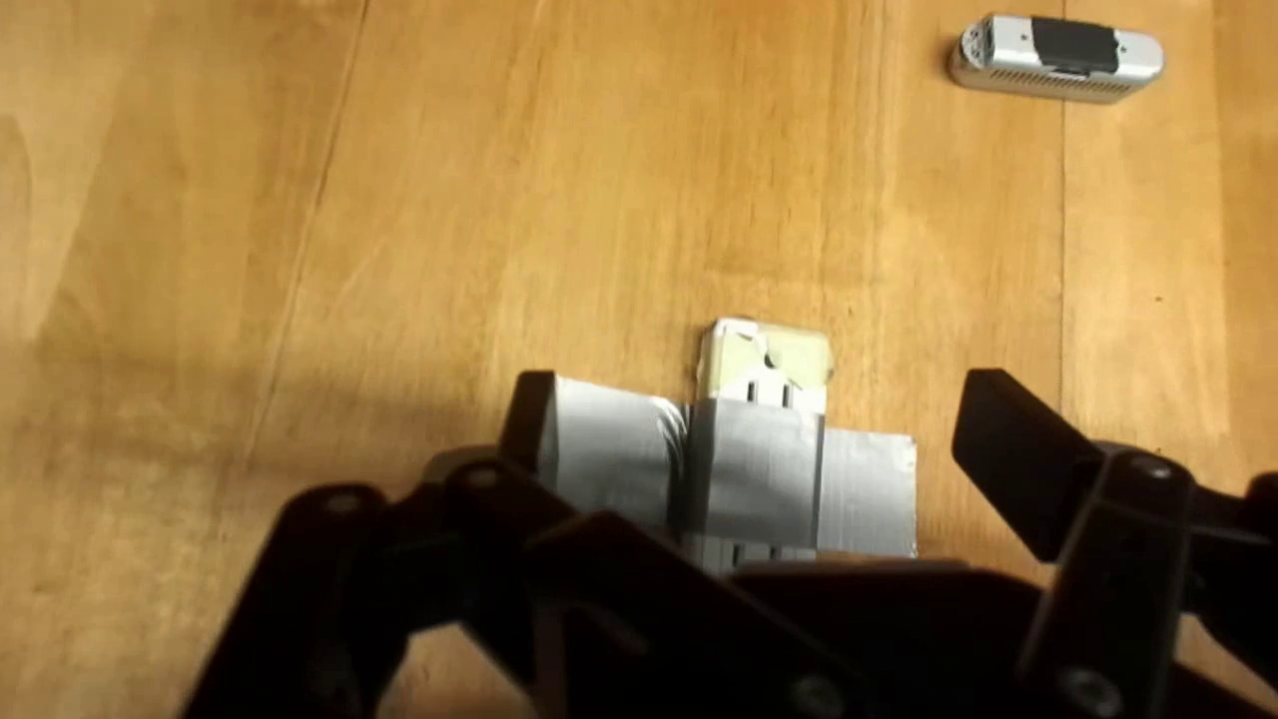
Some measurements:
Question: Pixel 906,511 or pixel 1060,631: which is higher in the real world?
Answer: pixel 1060,631

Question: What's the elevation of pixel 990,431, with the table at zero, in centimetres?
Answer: 14.7 centimeters

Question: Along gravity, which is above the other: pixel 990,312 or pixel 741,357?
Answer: pixel 741,357

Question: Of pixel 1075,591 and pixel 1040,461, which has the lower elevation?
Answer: pixel 1040,461

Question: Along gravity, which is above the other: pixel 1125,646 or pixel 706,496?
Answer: pixel 1125,646

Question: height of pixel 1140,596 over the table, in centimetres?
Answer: 20.5 centimeters

